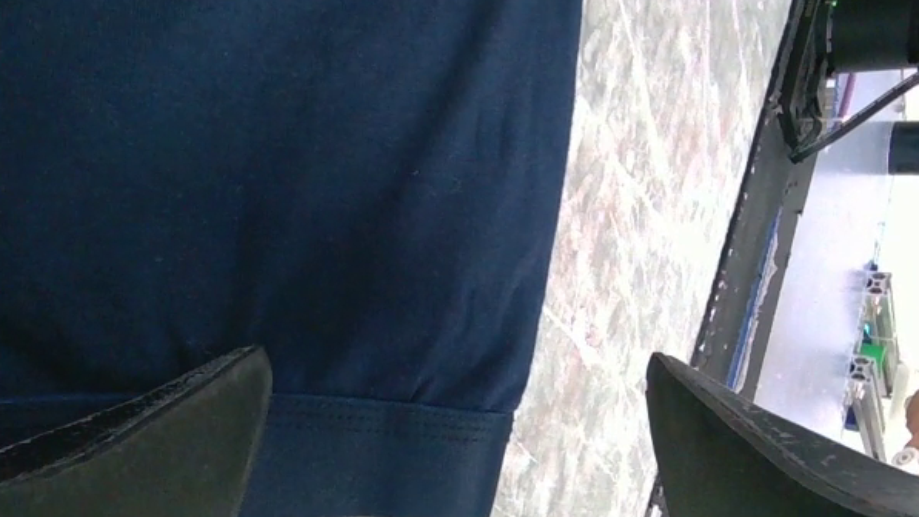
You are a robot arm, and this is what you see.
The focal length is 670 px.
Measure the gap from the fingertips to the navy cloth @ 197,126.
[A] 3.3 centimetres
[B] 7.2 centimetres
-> [B]
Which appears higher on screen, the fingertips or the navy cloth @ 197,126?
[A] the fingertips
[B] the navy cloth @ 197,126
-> [B]
